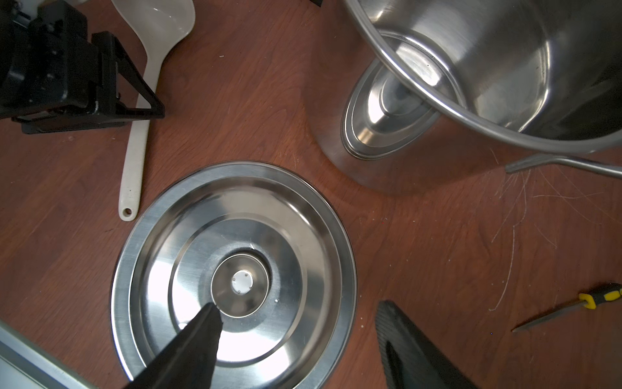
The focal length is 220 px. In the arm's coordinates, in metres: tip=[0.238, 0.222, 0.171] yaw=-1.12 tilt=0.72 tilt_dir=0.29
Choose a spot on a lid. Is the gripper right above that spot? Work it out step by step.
Lid: pixel (240, 241)
Spot straight below the gripper: (284, 276)
Gap right in the image ~ -0.049 m
Gap up in the image ~ 0.035 m
Image right, in the arm's axes = (cos(yaw), sin(yaw)) = (cos(-1.12), sin(-1.12)) = (0.436, -0.900)
Image up, in the arm's axes = (-sin(yaw), cos(yaw)) = (0.900, 0.436)
Move = gap right * image right + gap up * image up = -0.049 * (0.436, -0.900) + 0.035 * (0.900, 0.436) = (0.010, 0.059) m
Goal = tip + move = (0.238, 0.222) + (0.010, 0.059) = (0.248, 0.281) m
Distance to move = sqrt(0.010**2 + 0.059**2) = 0.060 m
Lined up (within 0.02 m)? 0.060 >= 0.02, so no
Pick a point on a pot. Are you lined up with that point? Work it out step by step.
Pot: pixel (448, 54)
Spot straight below the gripper: (284, 276)
Gap right in the image ~ 0.228 m
Gap up in the image ~ 0.284 m
Image right, in the arm's axes = (cos(yaw), sin(yaw)) = (cos(-1.12), sin(-1.12)) = (0.436, -0.900)
Image up, in the arm's axes = (-sin(yaw), cos(yaw)) = (0.900, 0.436)
Move = gap right * image right + gap up * image up = 0.228 * (0.436, -0.900) + 0.284 * (0.900, 0.436) = (0.355, -0.081) m
Goal = tip + move = (0.238, 0.222) + (0.355, -0.081) = (0.593, 0.141) m
Distance to move = sqrt(0.355**2 + (-0.081)**2) = 0.364 m
Lined up (within 0.02 m)? 0.364 >= 0.02, so no
